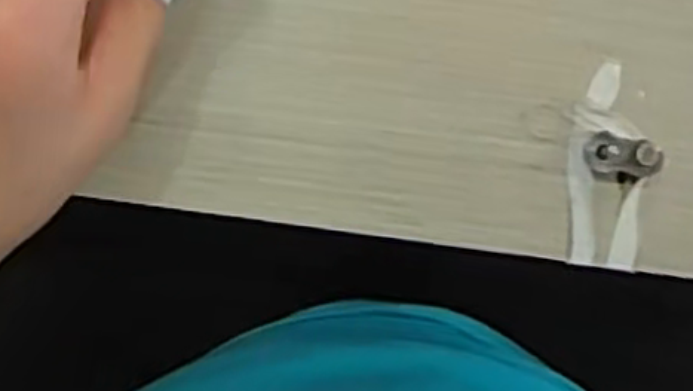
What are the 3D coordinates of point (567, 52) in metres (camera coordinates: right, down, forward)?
(0.068, -0.044, 0.310)

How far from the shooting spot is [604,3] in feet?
1.011

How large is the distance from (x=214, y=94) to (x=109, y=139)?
1.83 inches

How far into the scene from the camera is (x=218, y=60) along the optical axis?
30.8 cm

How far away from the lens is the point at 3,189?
0.254 meters

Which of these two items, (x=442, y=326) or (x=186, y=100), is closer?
(x=186, y=100)

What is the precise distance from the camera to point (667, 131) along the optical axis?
0.309 meters

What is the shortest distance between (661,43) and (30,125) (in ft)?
0.605

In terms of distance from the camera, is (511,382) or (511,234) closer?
(511,234)

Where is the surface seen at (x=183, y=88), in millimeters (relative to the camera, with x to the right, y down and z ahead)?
(-49, -32, 306)

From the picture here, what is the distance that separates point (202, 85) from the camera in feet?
1.010

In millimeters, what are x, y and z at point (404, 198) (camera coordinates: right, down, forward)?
(18, 1, 314)

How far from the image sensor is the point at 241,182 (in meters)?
0.310

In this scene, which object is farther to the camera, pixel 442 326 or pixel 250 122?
pixel 442 326

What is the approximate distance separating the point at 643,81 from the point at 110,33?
159 mm

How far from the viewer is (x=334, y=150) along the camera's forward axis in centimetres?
31.4

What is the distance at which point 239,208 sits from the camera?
30.9cm

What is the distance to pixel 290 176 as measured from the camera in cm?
31.2

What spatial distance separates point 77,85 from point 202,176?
64 millimetres

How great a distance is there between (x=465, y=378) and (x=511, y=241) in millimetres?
97

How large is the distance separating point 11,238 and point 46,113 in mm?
38
